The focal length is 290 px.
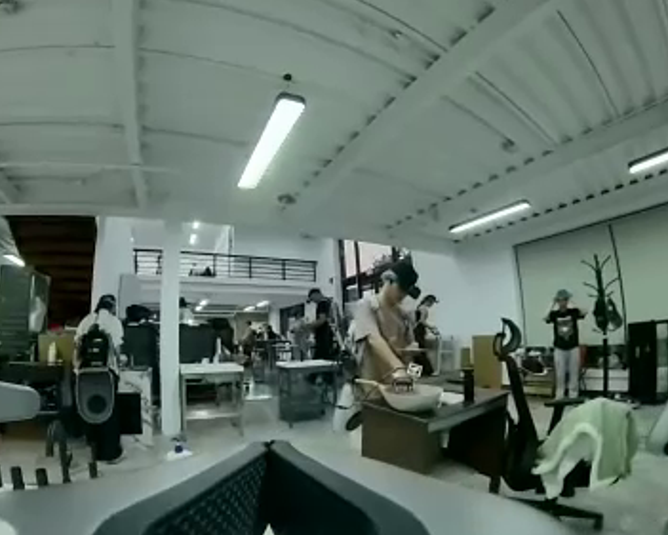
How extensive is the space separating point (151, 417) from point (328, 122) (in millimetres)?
3182

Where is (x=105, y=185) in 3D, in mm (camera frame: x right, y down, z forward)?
(-2535, -1025, 2619)

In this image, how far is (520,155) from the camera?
2.91 metres

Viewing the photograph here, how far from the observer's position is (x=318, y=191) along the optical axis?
319.4 cm

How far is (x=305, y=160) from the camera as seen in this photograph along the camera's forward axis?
2.90 meters

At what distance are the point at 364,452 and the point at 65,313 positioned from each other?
447.3 cm

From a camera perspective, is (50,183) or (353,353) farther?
(50,183)

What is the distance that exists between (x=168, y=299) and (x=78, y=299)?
1936mm

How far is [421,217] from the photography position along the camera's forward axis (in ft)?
14.47

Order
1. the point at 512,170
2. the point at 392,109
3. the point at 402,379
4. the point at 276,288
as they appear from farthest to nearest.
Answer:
the point at 276,288 → the point at 512,170 → the point at 392,109 → the point at 402,379

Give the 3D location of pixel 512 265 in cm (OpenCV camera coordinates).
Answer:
(303.3, -8.5, 470.7)

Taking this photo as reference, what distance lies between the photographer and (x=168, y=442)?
227.8 cm

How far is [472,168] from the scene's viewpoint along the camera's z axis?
321.1 cm

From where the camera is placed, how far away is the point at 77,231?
2994mm

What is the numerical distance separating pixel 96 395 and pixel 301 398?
2522 millimetres

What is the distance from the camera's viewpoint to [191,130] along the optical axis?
2195 millimetres

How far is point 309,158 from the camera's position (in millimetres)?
2870

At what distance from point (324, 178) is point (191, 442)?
3124mm

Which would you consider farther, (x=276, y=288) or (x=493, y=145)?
(x=276, y=288)

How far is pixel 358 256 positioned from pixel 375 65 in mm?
3982

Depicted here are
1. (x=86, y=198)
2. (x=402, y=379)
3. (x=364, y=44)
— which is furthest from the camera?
(x=86, y=198)

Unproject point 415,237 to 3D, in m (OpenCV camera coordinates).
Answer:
(1.424, -0.536, 5.093)

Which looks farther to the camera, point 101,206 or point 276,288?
point 276,288
